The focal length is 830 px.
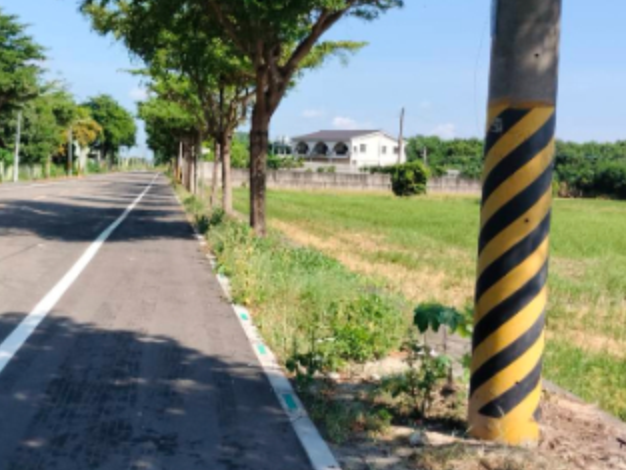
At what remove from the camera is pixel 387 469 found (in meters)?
4.83

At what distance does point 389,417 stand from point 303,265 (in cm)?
678

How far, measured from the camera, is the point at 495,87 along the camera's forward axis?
5311mm

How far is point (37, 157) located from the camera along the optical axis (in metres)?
73.1

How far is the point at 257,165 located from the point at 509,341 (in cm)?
1328

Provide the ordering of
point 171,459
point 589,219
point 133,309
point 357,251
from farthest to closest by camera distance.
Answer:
1. point 589,219
2. point 357,251
3. point 133,309
4. point 171,459

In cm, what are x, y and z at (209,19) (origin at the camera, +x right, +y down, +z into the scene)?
(-224, -461, 1754)

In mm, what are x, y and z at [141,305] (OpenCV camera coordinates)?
(-2107, 857, 9942)

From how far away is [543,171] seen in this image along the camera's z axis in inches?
203

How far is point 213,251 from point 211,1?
16.1 feet

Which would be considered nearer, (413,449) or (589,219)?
(413,449)

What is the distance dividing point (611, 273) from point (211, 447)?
47.7ft

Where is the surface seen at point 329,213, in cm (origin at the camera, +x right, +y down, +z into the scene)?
(72, -110, 4174)

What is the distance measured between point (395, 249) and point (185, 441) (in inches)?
684

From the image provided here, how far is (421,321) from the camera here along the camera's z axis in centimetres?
574

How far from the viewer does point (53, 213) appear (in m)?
25.8

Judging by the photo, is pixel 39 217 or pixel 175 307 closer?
pixel 175 307

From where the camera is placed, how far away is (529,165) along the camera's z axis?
5133mm

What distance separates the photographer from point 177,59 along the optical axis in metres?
23.4

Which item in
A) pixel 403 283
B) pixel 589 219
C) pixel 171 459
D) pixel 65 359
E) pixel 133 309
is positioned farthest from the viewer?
pixel 589 219

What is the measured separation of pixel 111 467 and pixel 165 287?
23.9 feet

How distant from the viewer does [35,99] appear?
177 ft

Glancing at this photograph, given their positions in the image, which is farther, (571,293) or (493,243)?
(571,293)
